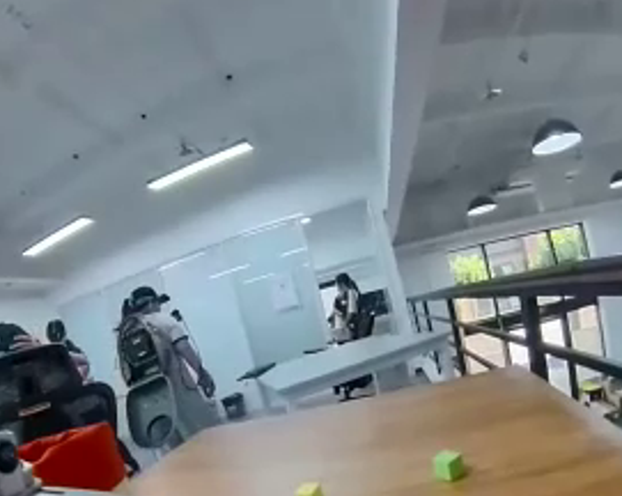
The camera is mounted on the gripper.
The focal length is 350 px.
Point (338,134) is at a depth of 466 cm.
Point (554,93) sits 398 cm from the camera.
As far as I can tell, point (522,230) is 541 cm from the camera.
From the lens, point (577,198) is about 508 cm away.
From the lens, point (457,40) is about 320 cm away.
